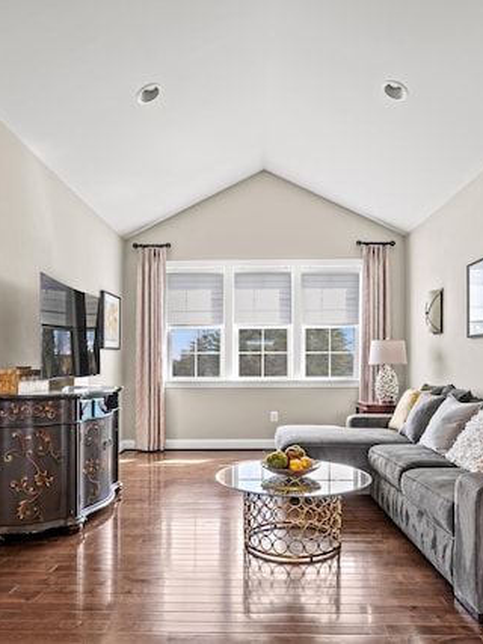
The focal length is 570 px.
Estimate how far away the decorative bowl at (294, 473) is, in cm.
330.9
